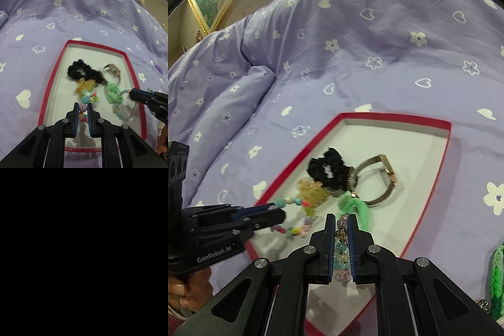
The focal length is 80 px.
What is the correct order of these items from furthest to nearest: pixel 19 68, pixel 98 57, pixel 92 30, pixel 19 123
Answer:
pixel 92 30, pixel 98 57, pixel 19 68, pixel 19 123

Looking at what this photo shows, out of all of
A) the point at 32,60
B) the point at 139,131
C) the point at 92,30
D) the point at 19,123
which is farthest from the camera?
the point at 92,30

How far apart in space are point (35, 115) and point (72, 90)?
94mm

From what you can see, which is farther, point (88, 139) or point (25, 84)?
point (25, 84)

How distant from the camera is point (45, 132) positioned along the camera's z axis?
0.203 feet

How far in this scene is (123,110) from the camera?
0.528ft

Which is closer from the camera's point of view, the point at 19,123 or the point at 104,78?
the point at 19,123

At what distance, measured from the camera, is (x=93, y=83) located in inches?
6.28

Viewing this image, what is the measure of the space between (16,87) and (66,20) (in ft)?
1.084

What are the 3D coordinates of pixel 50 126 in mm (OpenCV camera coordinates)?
(-36, 46, 72)

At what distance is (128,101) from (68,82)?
0.507 ft

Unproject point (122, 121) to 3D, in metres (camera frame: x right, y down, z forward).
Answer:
(0.086, 0.083, 0.147)

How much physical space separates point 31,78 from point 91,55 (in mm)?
184

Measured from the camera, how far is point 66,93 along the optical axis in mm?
165

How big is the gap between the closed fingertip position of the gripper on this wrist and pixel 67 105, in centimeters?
3.6

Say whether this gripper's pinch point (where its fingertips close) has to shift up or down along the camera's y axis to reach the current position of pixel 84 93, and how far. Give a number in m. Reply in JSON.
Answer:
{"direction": "up", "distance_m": 0.019}

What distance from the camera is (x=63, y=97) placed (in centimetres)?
15.8

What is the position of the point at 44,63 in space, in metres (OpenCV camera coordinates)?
(-0.101, -0.053, 0.181)

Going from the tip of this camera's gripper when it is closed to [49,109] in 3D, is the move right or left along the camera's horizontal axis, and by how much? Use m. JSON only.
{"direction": "left", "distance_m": 0.063}

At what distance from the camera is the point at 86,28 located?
0.959 feet

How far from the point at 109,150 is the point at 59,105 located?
12.6cm

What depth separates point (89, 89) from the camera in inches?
6.00

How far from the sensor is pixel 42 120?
11.0cm

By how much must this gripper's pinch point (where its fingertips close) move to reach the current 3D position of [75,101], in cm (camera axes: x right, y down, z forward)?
(-1.5, -0.2, 2.8)

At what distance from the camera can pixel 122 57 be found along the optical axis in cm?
26.8

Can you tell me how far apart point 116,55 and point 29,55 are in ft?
0.956
